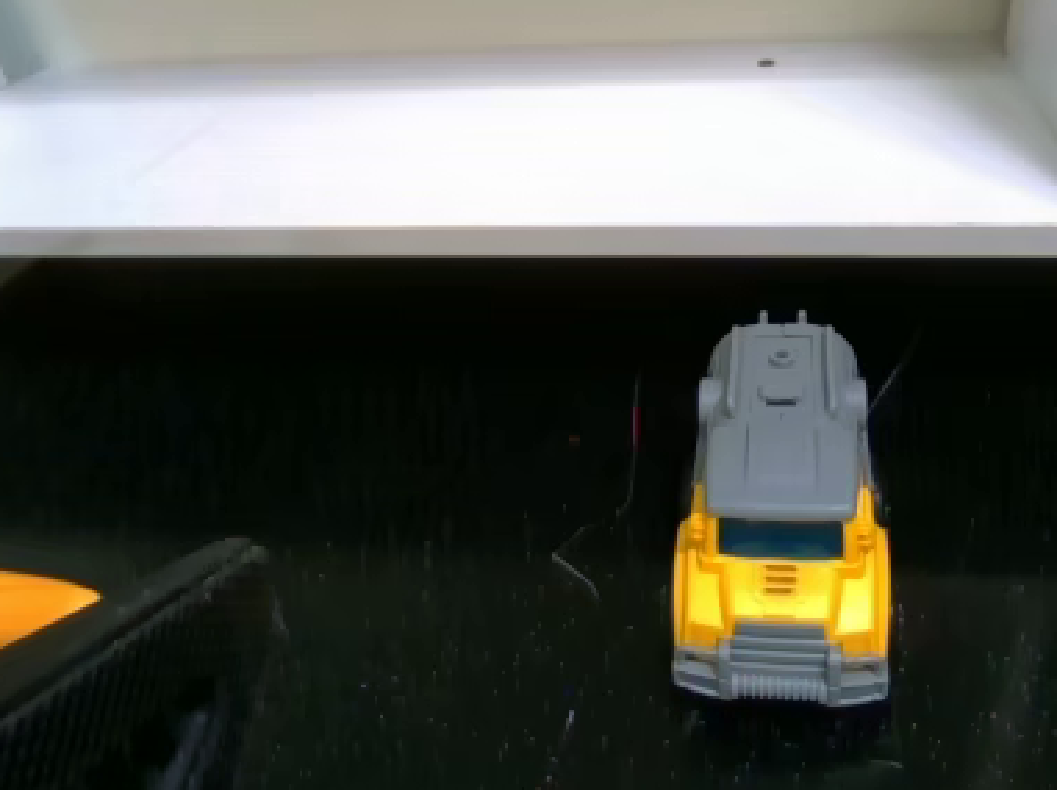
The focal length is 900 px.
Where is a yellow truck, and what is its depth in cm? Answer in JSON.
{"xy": [783, 547], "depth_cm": 23.4}
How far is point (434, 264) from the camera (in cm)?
48.2
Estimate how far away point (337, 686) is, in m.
0.269
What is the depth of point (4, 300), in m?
0.491
